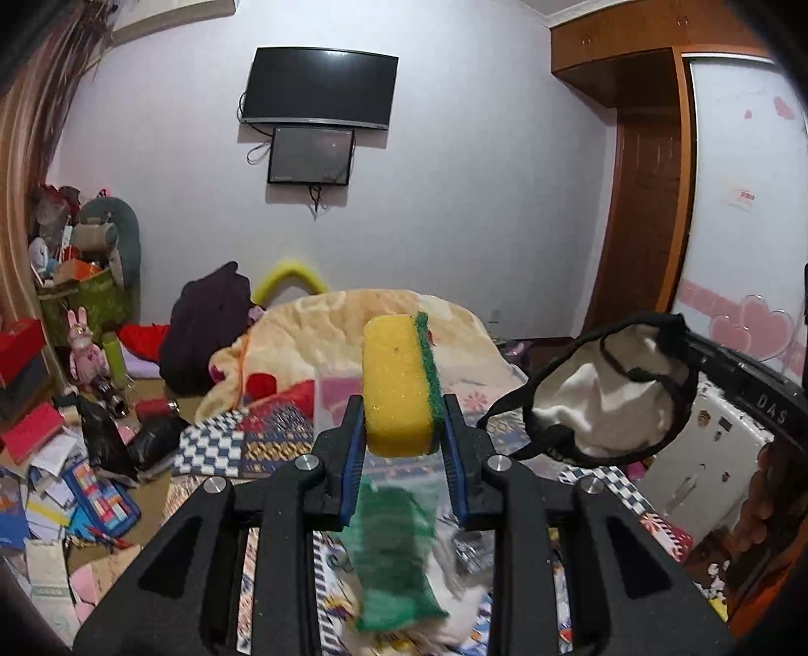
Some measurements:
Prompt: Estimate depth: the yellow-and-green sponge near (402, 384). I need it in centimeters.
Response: ~11.4 cm

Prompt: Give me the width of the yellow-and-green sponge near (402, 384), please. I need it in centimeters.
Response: ~2.9 cm

